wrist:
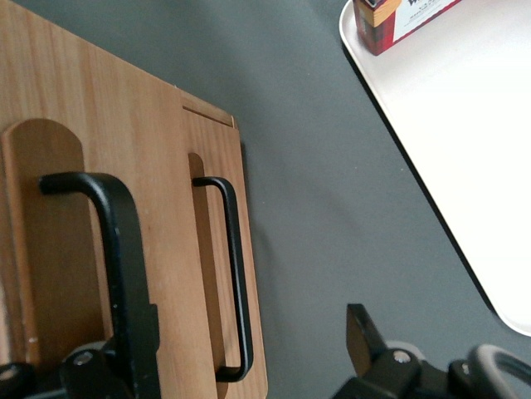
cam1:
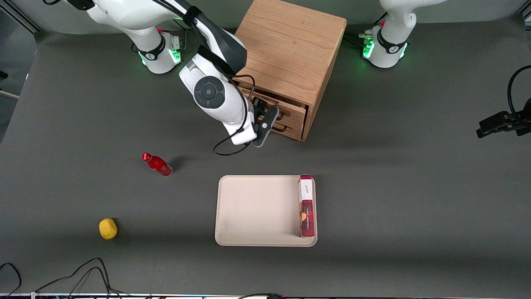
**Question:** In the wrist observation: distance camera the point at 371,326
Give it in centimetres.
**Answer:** The point at 371,326 sits about 11.7 cm away.

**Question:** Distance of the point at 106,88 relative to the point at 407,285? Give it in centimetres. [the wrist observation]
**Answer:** Somewhere around 32.7 cm.

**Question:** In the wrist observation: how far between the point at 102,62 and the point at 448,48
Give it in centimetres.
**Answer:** About 30.9 cm apart.

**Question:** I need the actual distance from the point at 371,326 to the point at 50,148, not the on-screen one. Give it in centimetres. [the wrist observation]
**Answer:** My estimate is 15.3 cm.

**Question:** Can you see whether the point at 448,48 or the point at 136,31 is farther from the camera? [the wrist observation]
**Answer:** The point at 136,31 lies farther out.

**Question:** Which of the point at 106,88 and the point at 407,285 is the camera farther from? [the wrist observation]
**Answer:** The point at 407,285, I'd say.

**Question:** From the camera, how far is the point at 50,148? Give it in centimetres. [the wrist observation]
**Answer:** I'd say 14.0 cm.

